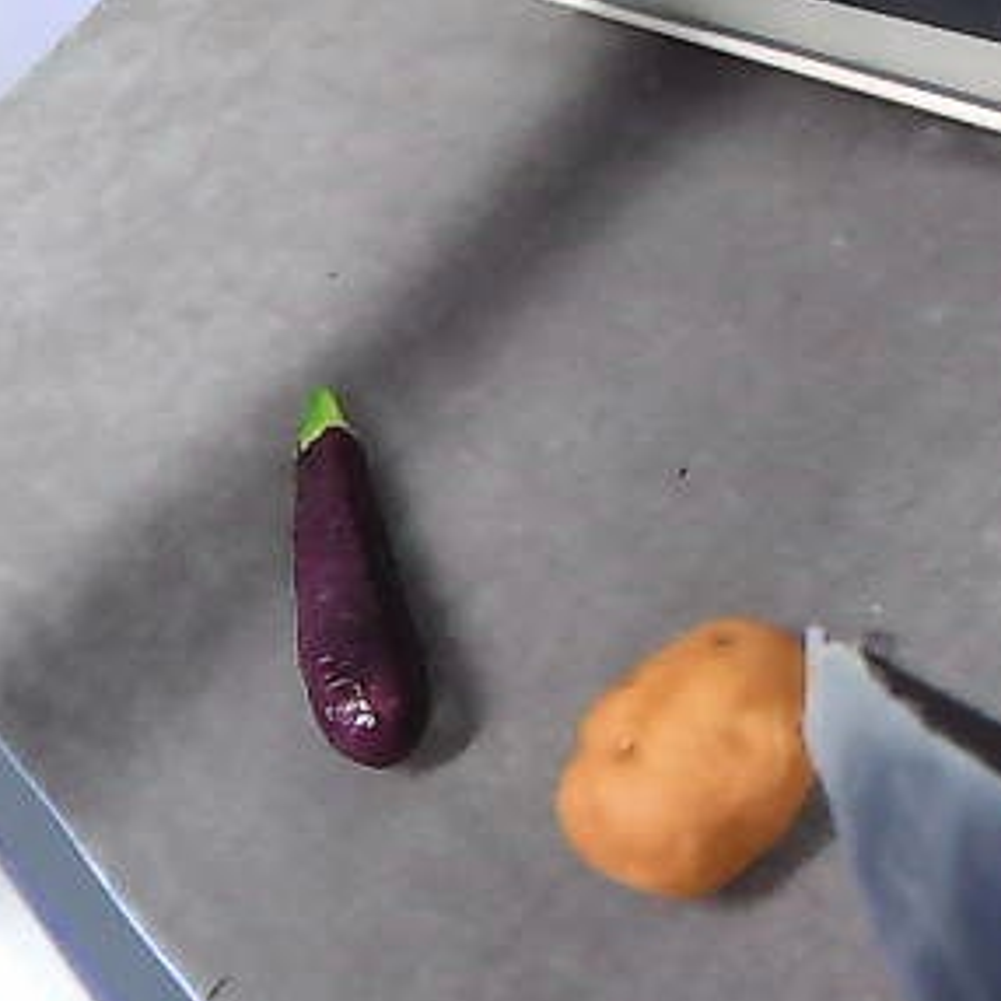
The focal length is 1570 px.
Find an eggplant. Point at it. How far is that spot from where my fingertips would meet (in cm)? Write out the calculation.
Where the fingertips would meet: at (296, 683), depth ≈ 13.4 cm
Eggplant: at (351, 582), depth ≈ 58.0 cm
Forward = object depth - fingertip depth = 58.0 - 13.4 = 44.6 cm
Right of the fingertips ≈ 2.0 cm
Down from the fingertips ≈ 4.9 cm
Distance = sqrt(forward^2 + right^2 + down^2) = sqrt(44.6^2 + 2.0^2 + 4.9^2) = 44.9 cm
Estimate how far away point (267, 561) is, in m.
0.649
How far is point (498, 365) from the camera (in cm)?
65.3
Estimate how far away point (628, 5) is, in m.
0.699
